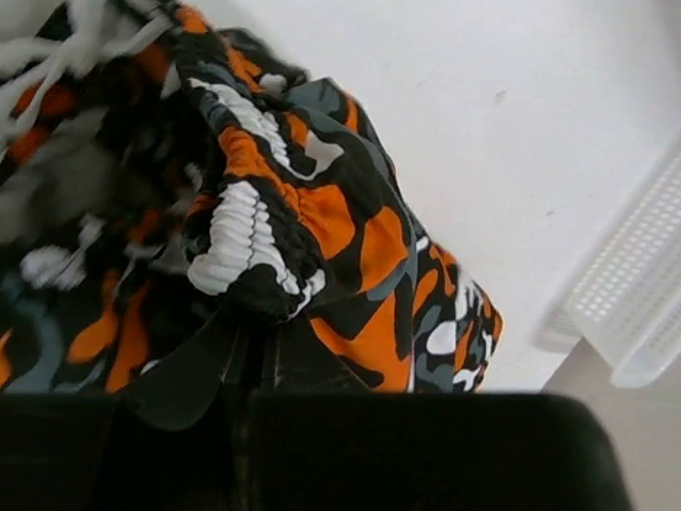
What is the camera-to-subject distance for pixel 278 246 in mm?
117

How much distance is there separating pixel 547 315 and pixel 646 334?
11.4cm

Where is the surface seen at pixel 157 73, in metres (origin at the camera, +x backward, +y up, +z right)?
(-0.194, 0.064, -0.064)

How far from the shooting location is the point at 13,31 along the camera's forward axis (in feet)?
0.67

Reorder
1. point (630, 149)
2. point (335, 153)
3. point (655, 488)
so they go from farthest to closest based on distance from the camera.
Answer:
point (655, 488), point (630, 149), point (335, 153)

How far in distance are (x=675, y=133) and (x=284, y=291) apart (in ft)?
2.32

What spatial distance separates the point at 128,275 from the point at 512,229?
44.1 cm

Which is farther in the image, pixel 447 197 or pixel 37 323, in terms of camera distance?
pixel 447 197

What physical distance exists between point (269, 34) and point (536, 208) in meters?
0.38

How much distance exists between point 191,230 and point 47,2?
15.0 centimetres

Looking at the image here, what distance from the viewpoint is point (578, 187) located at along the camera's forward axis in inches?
23.68

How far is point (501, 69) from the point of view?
0.41 metres

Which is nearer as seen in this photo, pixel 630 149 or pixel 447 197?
pixel 447 197

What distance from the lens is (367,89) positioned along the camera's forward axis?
13.32 inches

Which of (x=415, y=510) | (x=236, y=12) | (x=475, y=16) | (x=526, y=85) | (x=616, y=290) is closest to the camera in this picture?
(x=415, y=510)

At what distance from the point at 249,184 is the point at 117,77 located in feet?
0.38

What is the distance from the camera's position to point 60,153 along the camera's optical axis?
0.20 meters

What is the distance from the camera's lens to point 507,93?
0.43m

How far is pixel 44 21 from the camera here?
208 millimetres

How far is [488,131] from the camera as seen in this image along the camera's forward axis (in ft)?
1.46

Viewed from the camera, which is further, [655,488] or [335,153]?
[655,488]

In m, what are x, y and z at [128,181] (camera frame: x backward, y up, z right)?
(-0.208, 0.028, -0.080)

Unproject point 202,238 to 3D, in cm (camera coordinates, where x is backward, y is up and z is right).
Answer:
(-11.6, 0.4, -2.8)
